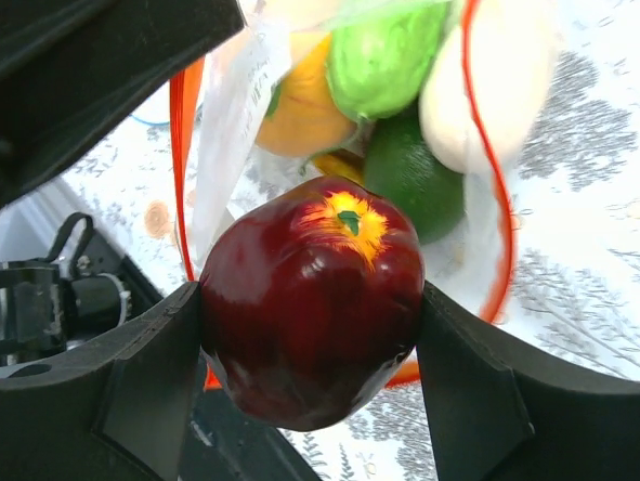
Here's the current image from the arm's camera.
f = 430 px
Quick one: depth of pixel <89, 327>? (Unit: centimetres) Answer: 39.1 centimetres
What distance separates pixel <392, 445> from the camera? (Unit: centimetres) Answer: 29.0 centimetres
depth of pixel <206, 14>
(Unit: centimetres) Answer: 11.7 centimetres
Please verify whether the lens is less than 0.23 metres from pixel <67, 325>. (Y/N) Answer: N
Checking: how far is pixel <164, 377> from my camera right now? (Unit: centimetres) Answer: 10.4 centimetres
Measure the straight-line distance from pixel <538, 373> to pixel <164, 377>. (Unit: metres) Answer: 0.083 metres
